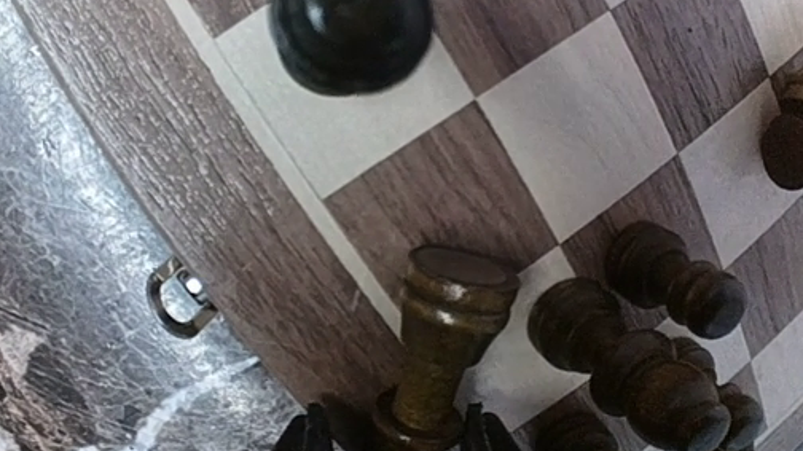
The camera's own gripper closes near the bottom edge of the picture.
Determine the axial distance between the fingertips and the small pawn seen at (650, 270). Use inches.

0.3 in

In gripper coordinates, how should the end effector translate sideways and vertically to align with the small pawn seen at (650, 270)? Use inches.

right: 1.8 in, up: 1.3 in

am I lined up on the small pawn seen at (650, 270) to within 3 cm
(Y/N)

N

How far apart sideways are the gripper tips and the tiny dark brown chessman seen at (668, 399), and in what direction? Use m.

right: 0.037 m

